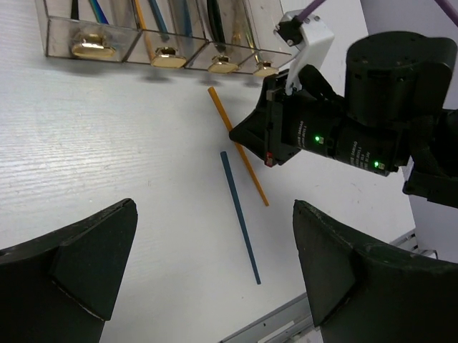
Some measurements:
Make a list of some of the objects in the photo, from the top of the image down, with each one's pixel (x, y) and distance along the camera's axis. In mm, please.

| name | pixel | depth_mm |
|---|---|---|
| blue stick | [157, 16] | 356 |
| black stick | [214, 16] | 396 |
| blue stick | [188, 27] | 384 |
| clear plastic organizer | [105, 30] | 259 |
| clear plastic organizer | [240, 33] | 439 |
| clear plastic organizer | [172, 34] | 291 |
| orange stick | [149, 46] | 301 |
| blue stick | [224, 156] | 382 |

